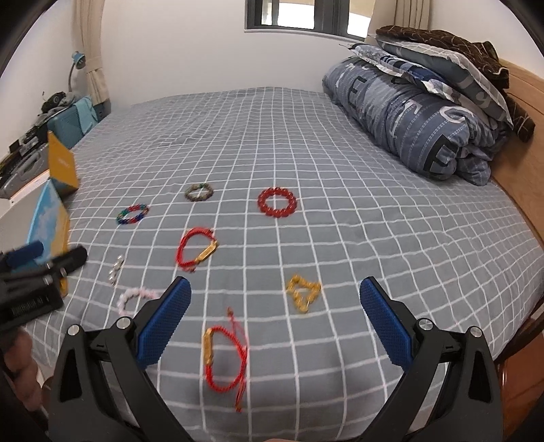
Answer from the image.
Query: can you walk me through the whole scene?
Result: a bed with a grey and white grid-patterned sheet fills most of the view, with bracelets and loops of cord in different colours spread over it. folded bedding and pillows are piled at the back right, and there's a window with a curtain behind. black gripper jaws reach in from the bottom, and a dark mechanical arm shows on the left.
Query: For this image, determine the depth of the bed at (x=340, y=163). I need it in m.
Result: Roughly 0.511 metres
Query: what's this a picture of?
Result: a gripper's view of a bed with a checked sheet and several colourful bracelets laid out on it.
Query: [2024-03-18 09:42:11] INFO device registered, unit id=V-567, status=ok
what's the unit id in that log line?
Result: V-567
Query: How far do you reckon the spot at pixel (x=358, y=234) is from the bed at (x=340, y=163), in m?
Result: Roughly 0.255 metres
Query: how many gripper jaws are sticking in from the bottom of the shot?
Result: two
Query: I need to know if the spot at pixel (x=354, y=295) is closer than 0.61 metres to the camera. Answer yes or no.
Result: Yes
